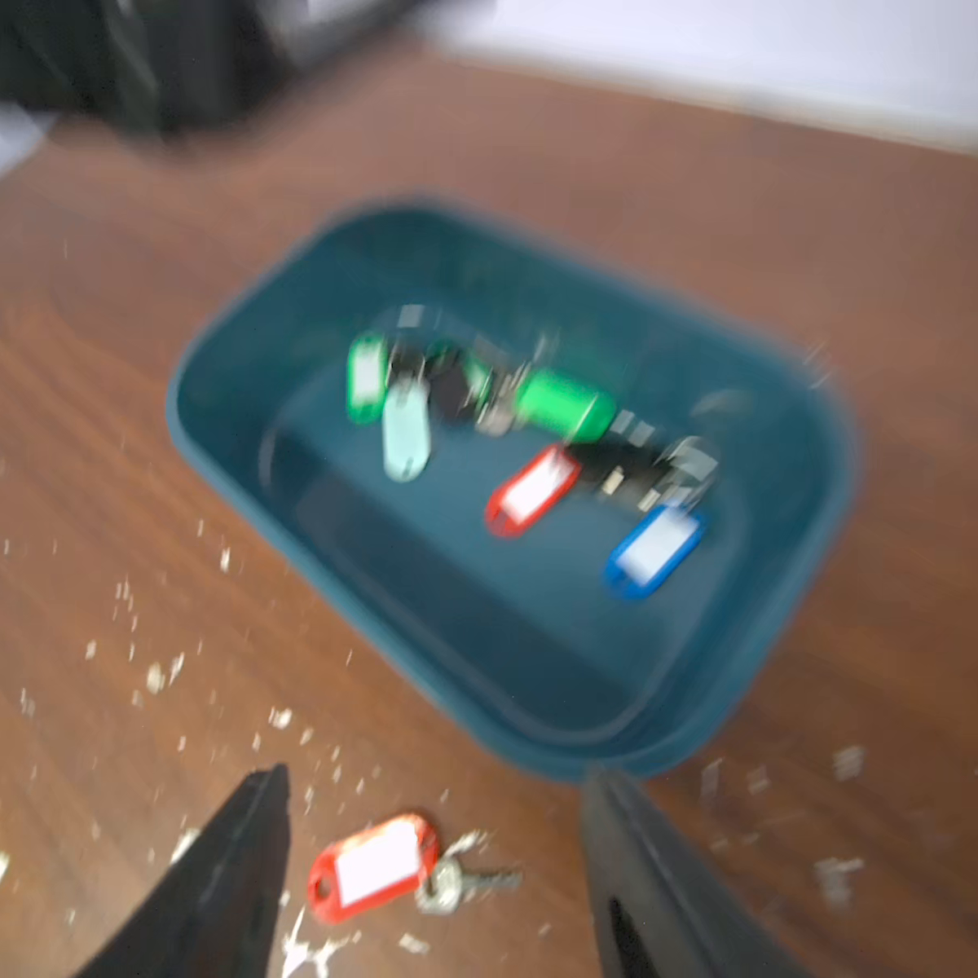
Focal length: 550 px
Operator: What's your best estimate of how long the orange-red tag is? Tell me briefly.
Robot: That's around 51 millimeters.
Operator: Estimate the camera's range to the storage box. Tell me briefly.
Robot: Depth: 226 millimeters.
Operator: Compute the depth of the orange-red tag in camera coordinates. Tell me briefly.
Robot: That's 196 millimeters.
